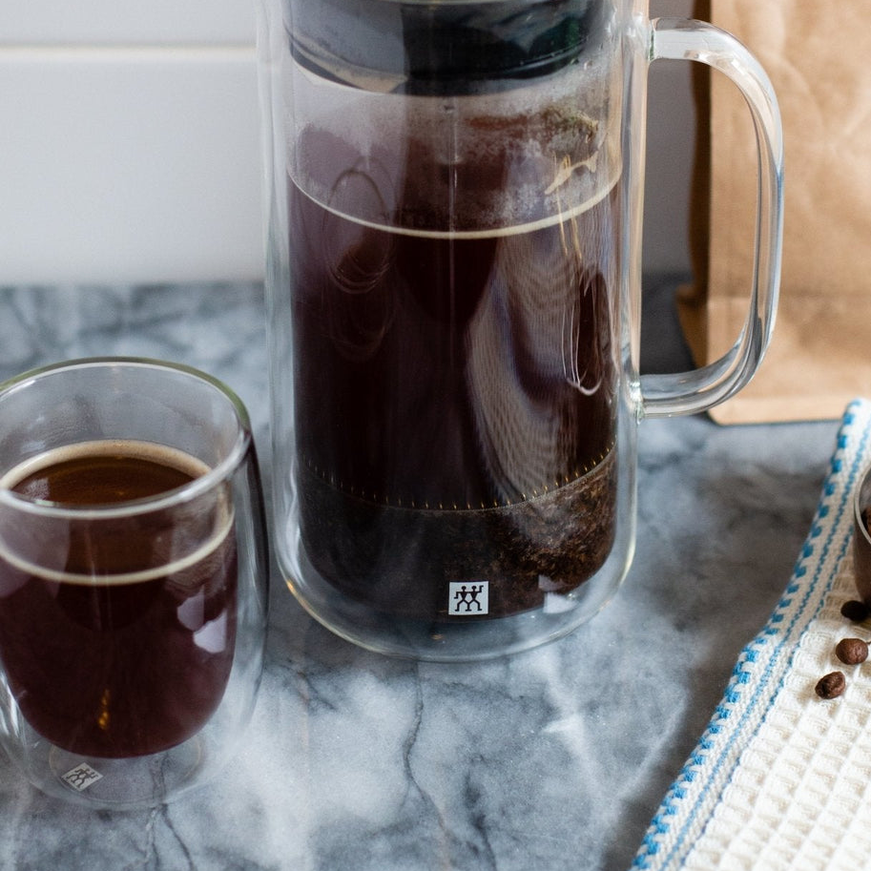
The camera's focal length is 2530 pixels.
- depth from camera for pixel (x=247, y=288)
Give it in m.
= 0.849
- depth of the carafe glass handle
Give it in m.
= 0.702
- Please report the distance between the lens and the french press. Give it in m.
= 0.627
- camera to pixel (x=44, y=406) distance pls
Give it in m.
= 0.653
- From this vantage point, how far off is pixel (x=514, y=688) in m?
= 0.679
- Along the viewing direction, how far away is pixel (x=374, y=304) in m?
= 0.643
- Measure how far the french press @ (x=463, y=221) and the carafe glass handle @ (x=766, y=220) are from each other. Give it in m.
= 0.112
